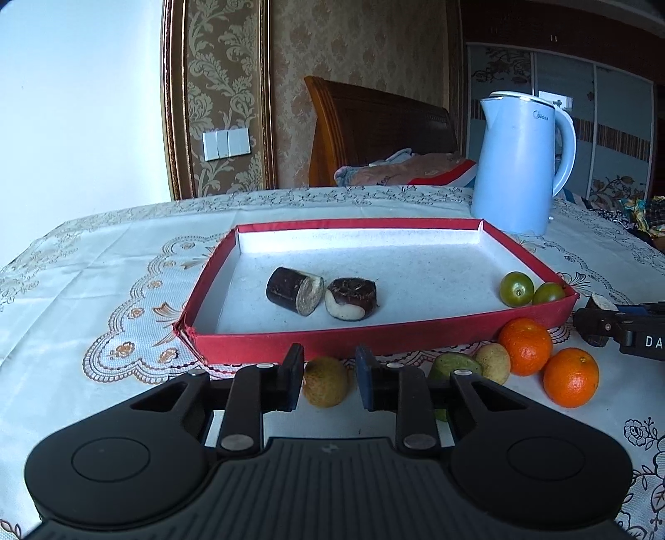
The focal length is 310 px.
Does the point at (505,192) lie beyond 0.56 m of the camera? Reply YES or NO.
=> NO
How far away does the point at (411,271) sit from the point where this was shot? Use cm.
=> 31.5
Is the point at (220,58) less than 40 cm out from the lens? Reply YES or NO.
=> NO
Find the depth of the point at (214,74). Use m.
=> 0.769
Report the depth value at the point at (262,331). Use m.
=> 0.235
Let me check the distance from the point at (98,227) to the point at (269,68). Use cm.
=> 81.2
